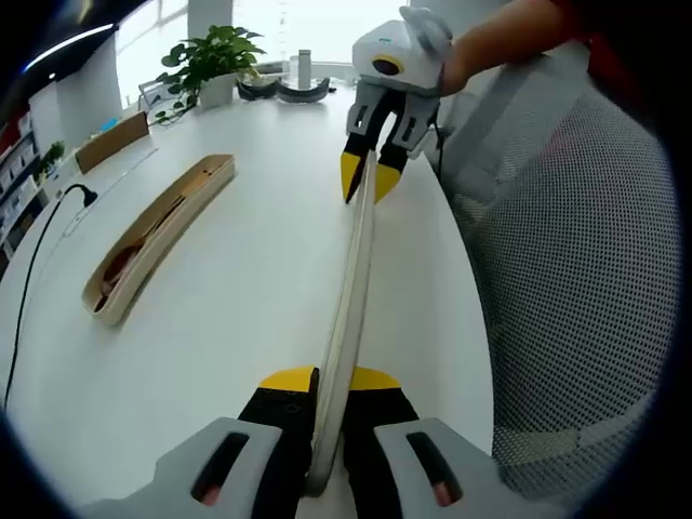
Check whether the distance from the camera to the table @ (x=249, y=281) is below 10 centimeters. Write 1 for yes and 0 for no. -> 0
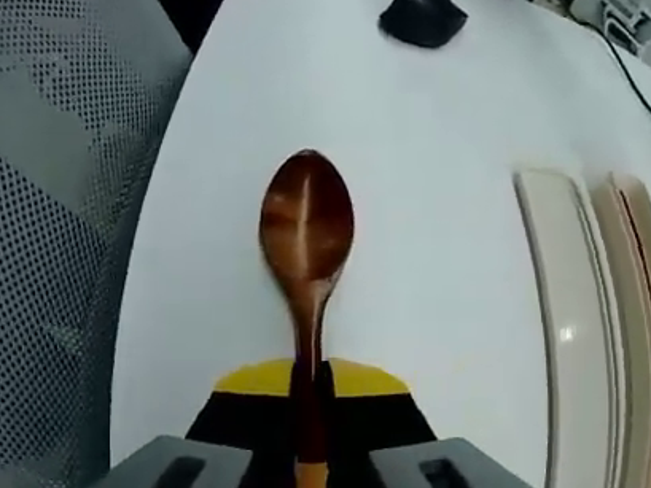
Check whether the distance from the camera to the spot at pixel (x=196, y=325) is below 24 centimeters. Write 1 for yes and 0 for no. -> 1
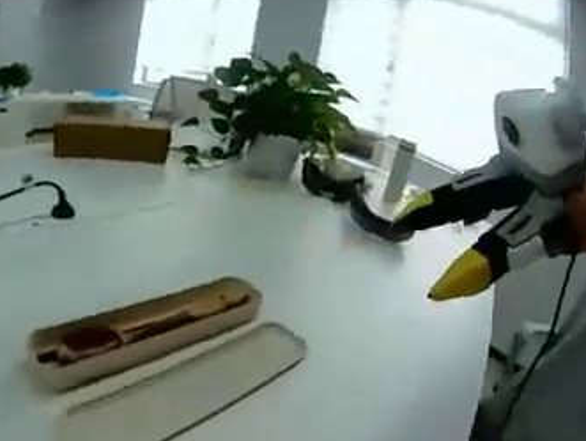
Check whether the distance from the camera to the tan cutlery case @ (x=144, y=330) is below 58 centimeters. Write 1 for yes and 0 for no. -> 1
